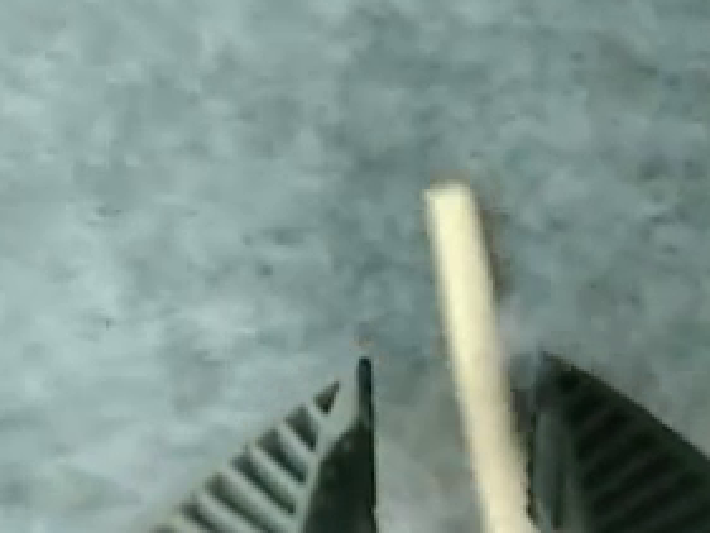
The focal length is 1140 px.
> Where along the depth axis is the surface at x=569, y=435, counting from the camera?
112 mm
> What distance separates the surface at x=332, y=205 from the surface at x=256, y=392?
23 mm
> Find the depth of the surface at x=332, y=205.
124 mm
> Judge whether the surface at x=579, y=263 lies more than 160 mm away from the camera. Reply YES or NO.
NO
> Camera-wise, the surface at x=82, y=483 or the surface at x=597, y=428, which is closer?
the surface at x=597, y=428
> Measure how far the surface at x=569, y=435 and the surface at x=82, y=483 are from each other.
56 mm
